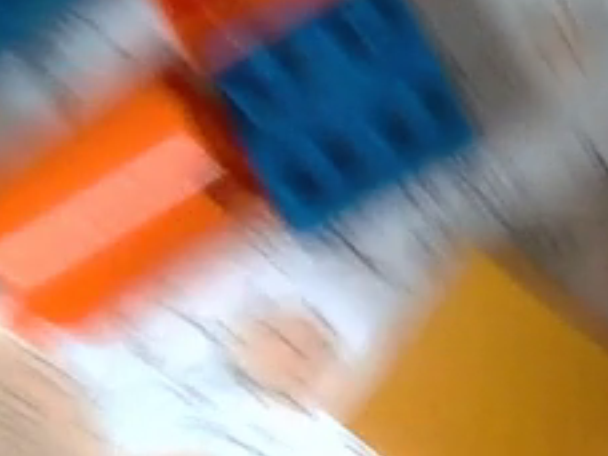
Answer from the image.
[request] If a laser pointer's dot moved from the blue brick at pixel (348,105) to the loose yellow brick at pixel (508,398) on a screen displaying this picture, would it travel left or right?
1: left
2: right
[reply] 2: right
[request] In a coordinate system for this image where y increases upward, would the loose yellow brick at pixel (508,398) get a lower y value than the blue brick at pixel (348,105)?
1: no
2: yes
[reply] 2: yes
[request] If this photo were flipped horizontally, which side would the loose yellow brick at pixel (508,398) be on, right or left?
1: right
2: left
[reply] 2: left
